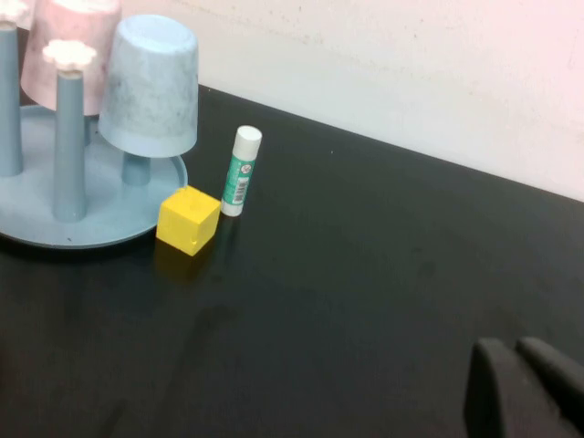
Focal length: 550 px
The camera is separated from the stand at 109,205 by 38.7 centimeters.
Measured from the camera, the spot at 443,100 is 54.2 centimeters away.
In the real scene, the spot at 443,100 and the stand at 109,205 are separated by 33.6 centimeters, point to point.
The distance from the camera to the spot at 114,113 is 35.3 centimeters.
